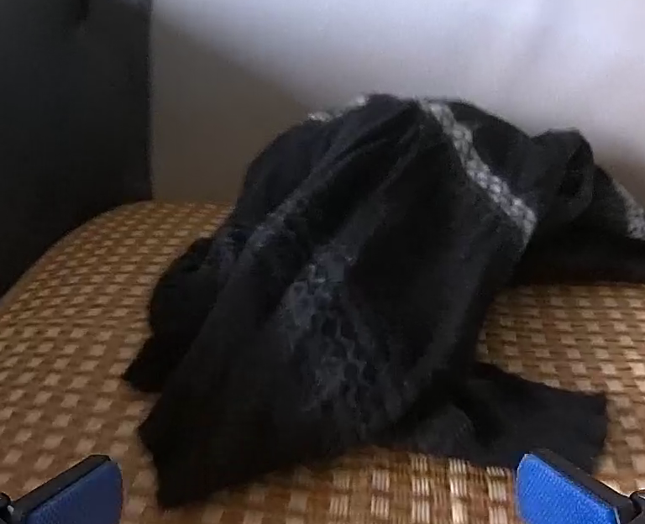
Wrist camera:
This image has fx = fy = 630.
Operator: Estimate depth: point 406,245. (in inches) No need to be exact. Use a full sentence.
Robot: The distance from the camera to point 406,245 is 12 in.
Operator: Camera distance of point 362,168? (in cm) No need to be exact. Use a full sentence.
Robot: From the lens, point 362,168 is about 31 cm away.
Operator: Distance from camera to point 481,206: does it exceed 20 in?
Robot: No.
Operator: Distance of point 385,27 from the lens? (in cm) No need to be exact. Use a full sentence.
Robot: Looking through the camera, point 385,27 is about 49 cm away.
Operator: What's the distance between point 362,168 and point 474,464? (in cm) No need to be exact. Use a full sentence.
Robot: The Euclidean distance from point 362,168 to point 474,464 measures 15 cm.
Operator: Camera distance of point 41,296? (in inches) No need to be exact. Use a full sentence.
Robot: Point 41,296 lies at roughly 16 in from the camera.
